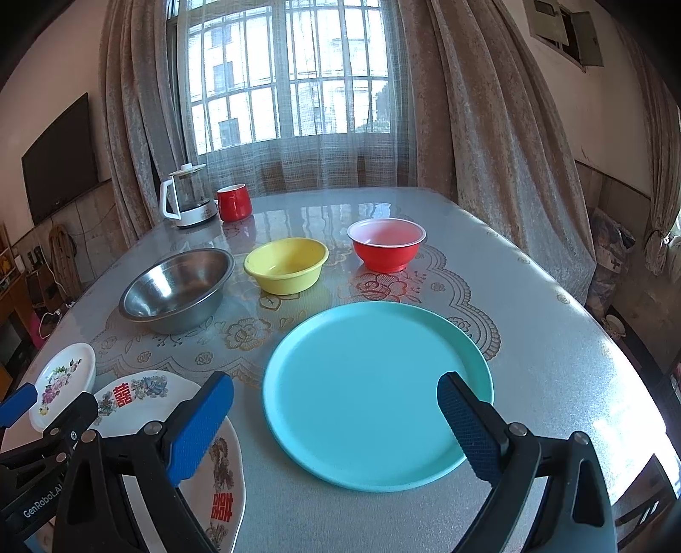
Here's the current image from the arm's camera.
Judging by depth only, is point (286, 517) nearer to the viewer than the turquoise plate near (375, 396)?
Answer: yes
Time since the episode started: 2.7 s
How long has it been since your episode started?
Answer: It has been 2.7 s since the episode started.
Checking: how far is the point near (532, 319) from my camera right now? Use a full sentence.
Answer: The depth of the point near (532, 319) is 10.7 inches.
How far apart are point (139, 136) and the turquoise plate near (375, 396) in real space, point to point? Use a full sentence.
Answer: The estimated distance from the turquoise plate near (375, 396) to point (139, 136) is 50.0 inches.
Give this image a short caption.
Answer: Robot arms at a dining table
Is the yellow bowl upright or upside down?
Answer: The yellow bowl is upright.
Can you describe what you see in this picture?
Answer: Robot grippers reach over a table set with bowls, plates, a red cup and a glass kettle, with a curtained window behind.
